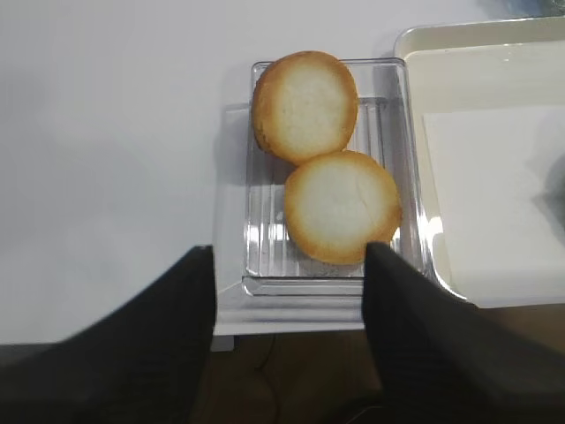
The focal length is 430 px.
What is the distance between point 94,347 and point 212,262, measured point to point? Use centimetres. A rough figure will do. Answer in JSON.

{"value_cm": 5}

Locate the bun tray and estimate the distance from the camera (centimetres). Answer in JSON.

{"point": [267, 212], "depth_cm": 38}

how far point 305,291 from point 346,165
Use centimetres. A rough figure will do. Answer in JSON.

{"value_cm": 11}

